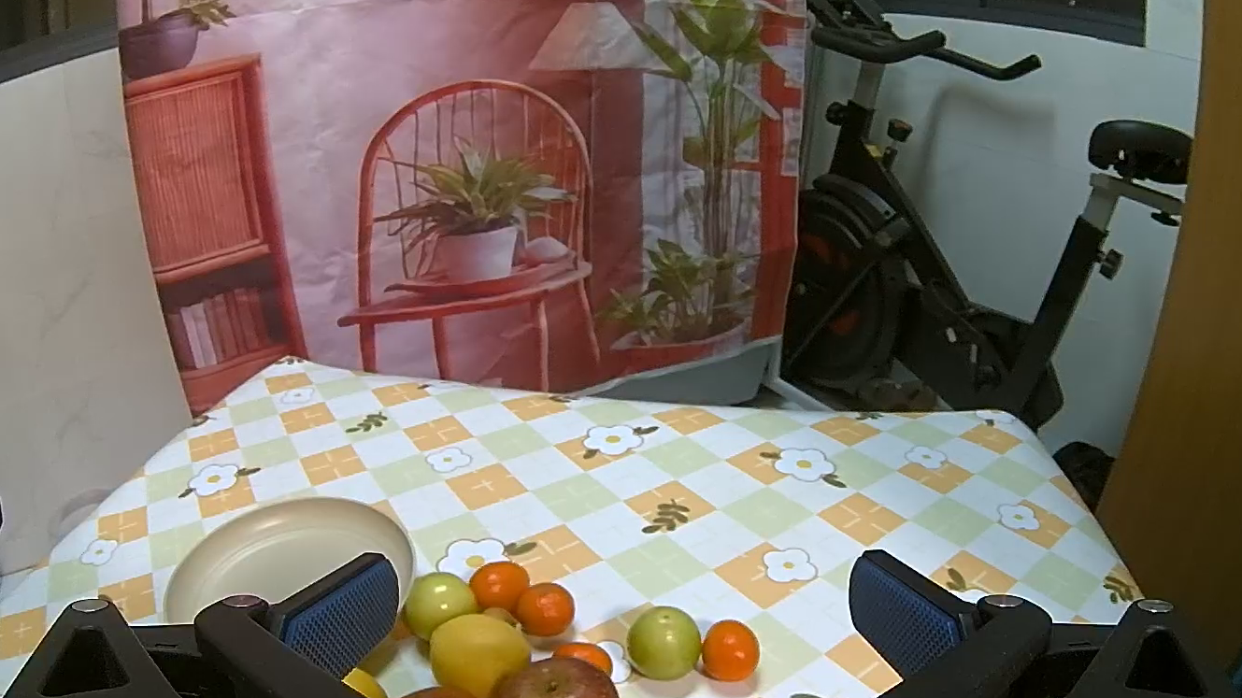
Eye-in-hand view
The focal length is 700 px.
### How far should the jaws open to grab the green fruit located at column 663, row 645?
About 0.044 m

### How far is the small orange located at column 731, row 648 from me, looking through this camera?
About 0.396 m

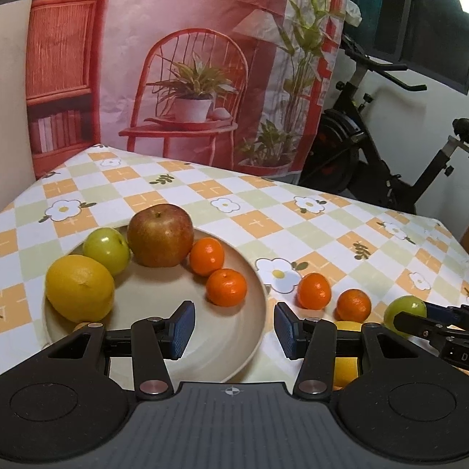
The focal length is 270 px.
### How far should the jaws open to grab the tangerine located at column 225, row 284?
About 0.037 m

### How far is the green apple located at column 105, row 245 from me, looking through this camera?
About 0.223 m

